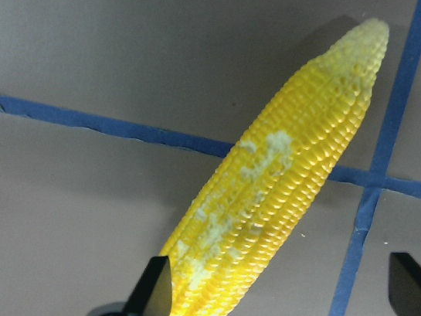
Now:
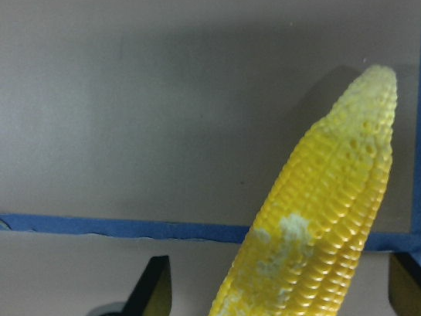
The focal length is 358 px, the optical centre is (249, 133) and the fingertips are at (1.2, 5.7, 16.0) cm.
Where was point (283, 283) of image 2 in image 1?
[261, 186]
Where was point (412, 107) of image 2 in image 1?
[395, 63]
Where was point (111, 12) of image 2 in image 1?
out of view
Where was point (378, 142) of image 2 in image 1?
[363, 84]
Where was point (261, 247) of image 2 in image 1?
[246, 156]
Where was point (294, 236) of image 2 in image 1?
[277, 150]
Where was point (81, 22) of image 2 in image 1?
out of view
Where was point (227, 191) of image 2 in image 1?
[218, 110]
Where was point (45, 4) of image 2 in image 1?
out of view
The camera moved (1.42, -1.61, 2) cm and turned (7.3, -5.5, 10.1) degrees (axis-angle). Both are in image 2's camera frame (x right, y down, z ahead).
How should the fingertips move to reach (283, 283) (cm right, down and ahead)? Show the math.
Match in image 1: (261, 186)
Lens distortion: small
With the camera's turn undone = (261, 186) rotated by (-7.3, 5.5, -10.1) degrees = (310, 228)
Shift in y = 228 - 283 = -55 px
Pixels from centre = 228 - 133 = 95 px
Depth = (focal length × move down - pixels from centre × move ahead) / shift = (358 × (-1.61) - 95 × 2) / (-55) = (-576.38 - 190) / (-55) = -766.38 / (-55) = 13.9 cm
Right of the camera = (x - centre x) × depth / focal length = (283 - 249) × 13.9 / 358 = 1.3 cm
Down from the camera = (y - centre y) × depth / focal length = (283 - 133) × 13.9 / 358 = 5.8 cm
From the fingertips = (right, down, depth) - fingertips = (1.3, 5.8, 13.9) - (1.2, 5.7, 16.0) = (0.1, 0.1, -2.1) cm
Would closing now pinch that exact spot? yes
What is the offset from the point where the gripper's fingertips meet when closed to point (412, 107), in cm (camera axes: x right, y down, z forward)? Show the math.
Match in image 1: (395, 63)
Lens distortion: small
With the camera's turn undone = (395, 63) rotated by (-7.3, 5.5, -10.1) degrees = (422, 79)
Shift in y = 79 - 107 = -28 px
Pixels from centre = 79 - 133 = -54 px
Depth = (focal length × move down - pixels from centre × move ahead) / shift = (358 × (-1.61) - (-54) × 2) / (-28) = (-576.38 - (-108)) / (-28) = -468.38 / (-28) = 16.7 cm
Right of the camera = (x - centre x) × depth / focal length = (412 - 249) × 16.7 / 358 = 7.6 cm
Down from the camera = (y - centre y) × depth / focal length = (107 - 133) × 16.7 / 358 = -1.2 cm
From the fingertips = (right, down, depth) - fingertips = (7.6, -1.2, 16.7) - (1.2, 5.7, 16.0) = (6.4, -6.9, 0.7) cm
Would closing now pinch that exact spot? no
